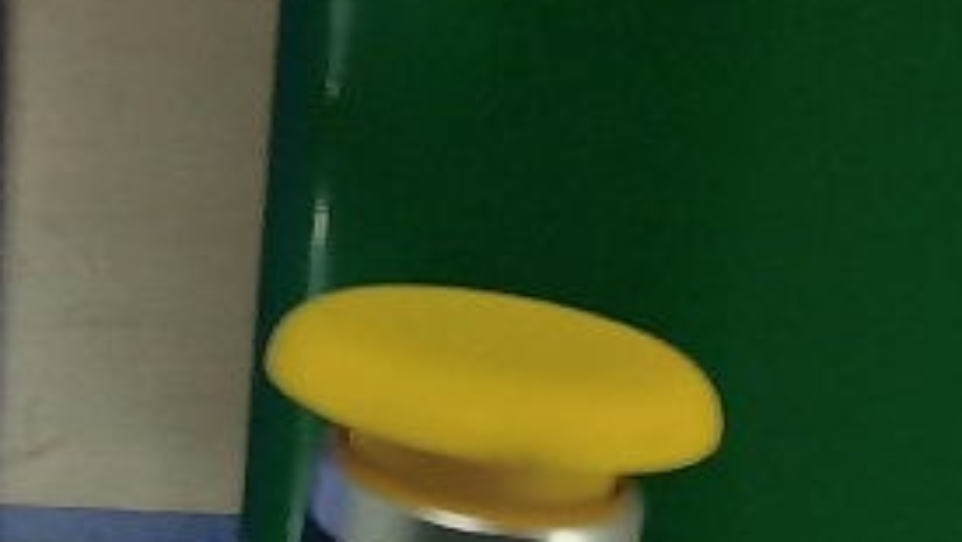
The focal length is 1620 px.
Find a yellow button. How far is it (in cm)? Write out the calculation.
Location: (522, 400)
Edge pixels: (266, 362), (718, 435)
Apparent size = sqrt((718 - 266)**2 + (435 - 362)**2) = 458 px
Real size ~ 4.6 cm
Depth = focal length * real size / apparent size = 1620 * 4.6 / 458 = 16.3 cm
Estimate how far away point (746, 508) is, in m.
0.305
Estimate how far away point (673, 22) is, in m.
0.286
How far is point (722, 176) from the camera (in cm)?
29.2
